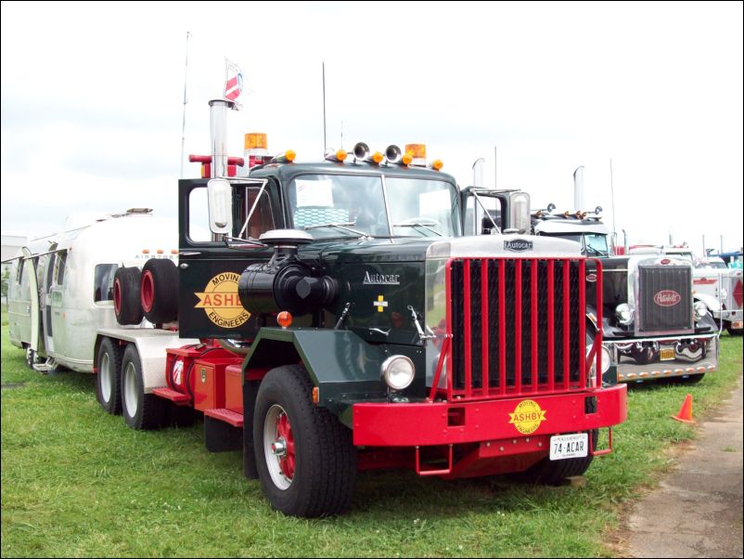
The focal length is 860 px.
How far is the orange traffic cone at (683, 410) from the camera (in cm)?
925.0
